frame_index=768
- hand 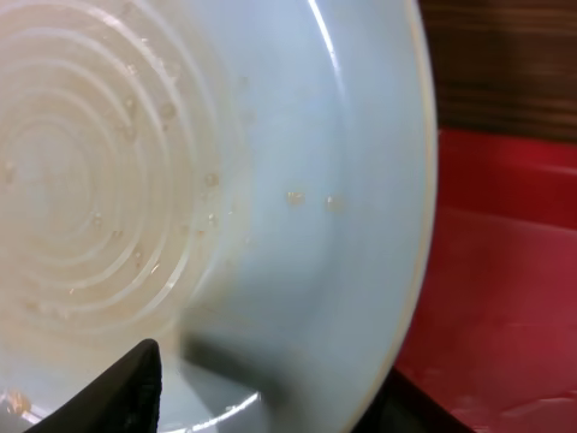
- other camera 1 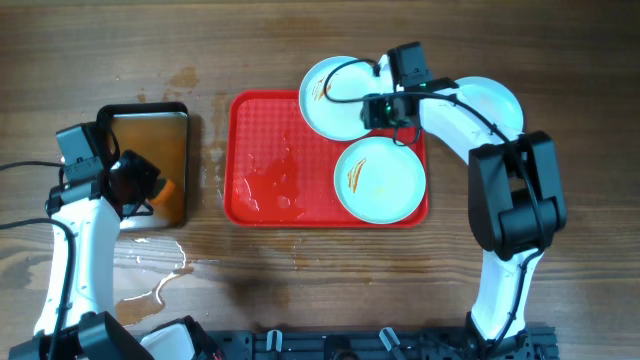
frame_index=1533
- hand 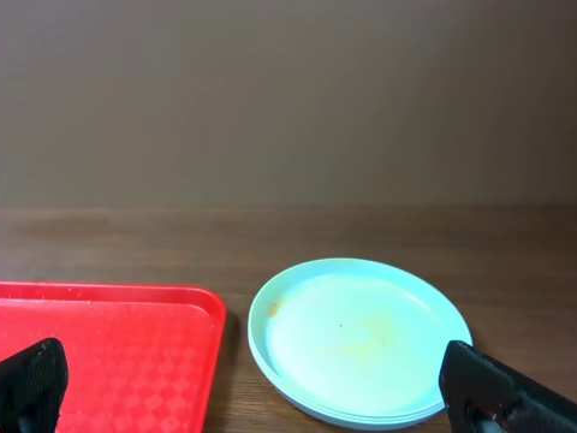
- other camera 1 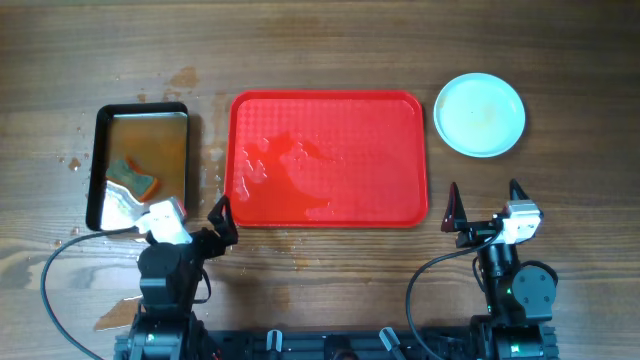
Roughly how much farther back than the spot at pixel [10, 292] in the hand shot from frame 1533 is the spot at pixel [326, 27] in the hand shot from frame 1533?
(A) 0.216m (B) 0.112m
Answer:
(B)
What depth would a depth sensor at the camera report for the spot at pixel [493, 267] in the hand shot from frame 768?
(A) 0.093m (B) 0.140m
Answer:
(A)
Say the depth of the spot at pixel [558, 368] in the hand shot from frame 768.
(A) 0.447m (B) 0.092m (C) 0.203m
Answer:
(B)
